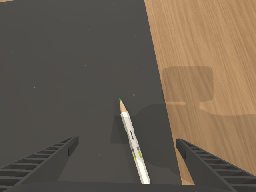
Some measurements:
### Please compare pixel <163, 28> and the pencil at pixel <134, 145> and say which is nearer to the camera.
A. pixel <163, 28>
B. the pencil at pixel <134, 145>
B. the pencil at pixel <134, 145>

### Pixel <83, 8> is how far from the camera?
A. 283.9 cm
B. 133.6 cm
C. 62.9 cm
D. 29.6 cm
D. 29.6 cm

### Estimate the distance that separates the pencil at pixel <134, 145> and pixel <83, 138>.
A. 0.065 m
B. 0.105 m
A. 0.065 m

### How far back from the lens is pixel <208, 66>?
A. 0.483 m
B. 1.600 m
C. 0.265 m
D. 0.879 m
C. 0.265 m

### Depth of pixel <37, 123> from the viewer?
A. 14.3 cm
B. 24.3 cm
B. 24.3 cm

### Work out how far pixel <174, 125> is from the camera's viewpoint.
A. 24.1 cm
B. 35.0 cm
A. 24.1 cm

